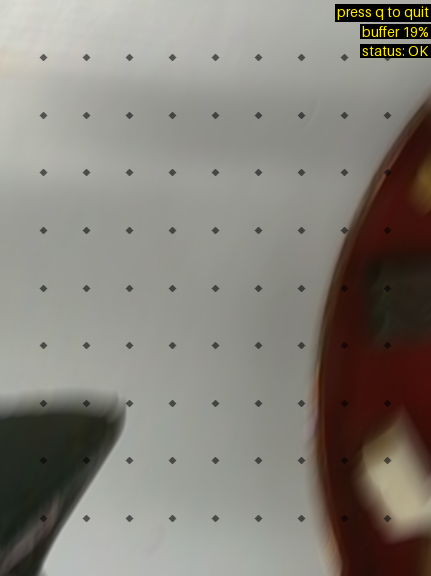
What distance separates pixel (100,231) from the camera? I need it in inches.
11.1
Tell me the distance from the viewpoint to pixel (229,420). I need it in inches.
11.4
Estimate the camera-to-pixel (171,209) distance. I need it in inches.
11.1
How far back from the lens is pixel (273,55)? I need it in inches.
10.8
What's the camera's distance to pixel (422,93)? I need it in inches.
10.9
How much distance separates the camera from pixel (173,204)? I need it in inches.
11.0
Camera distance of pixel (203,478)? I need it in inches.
11.5
